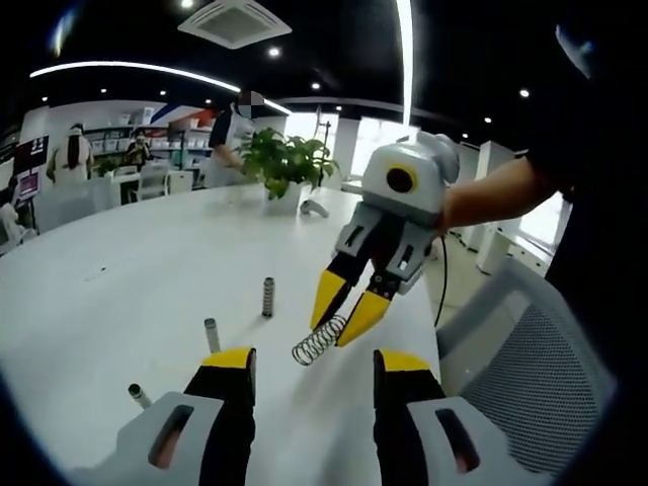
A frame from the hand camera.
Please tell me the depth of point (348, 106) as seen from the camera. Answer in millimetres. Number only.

4489

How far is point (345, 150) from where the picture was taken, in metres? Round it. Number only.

4.93

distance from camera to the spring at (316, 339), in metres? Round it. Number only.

0.15

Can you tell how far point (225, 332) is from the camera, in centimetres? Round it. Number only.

23

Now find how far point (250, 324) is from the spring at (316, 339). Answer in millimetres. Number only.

143

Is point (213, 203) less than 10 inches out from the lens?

no

